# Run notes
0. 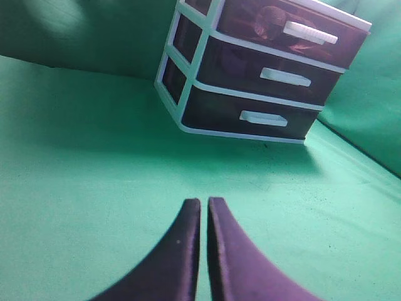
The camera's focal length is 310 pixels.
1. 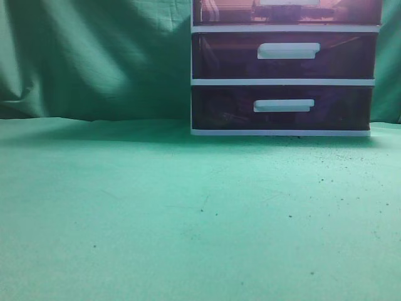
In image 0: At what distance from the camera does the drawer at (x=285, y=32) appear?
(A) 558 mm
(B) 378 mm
A
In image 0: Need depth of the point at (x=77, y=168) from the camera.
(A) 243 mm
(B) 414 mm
B
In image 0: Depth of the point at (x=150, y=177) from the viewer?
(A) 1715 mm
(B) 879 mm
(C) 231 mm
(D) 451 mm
D
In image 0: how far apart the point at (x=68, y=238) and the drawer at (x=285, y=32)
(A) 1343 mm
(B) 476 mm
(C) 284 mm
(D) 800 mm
B
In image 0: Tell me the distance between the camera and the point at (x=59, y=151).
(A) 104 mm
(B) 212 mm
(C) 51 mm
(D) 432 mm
D
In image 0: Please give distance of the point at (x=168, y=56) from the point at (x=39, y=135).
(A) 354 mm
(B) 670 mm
A
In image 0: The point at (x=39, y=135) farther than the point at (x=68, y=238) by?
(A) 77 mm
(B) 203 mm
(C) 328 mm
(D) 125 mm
D
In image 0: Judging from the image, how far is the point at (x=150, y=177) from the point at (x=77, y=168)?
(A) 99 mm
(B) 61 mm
A
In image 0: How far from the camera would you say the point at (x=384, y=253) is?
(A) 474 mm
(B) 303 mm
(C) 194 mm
A
